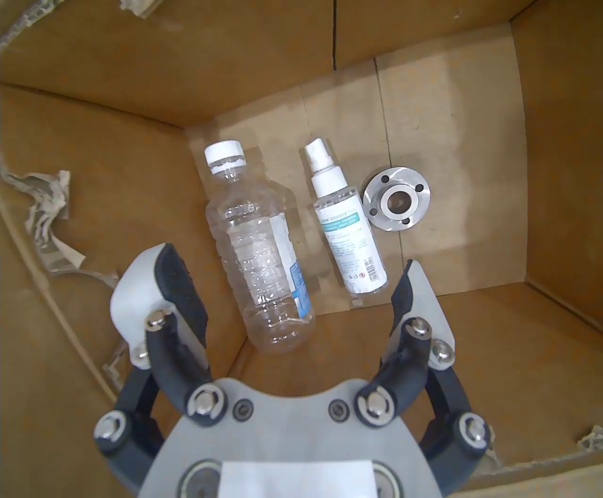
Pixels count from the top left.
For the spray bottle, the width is 36 mm.
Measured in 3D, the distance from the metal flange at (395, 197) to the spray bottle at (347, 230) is 57 mm.
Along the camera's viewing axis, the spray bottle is 182 mm out.
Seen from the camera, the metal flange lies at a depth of 198 mm.
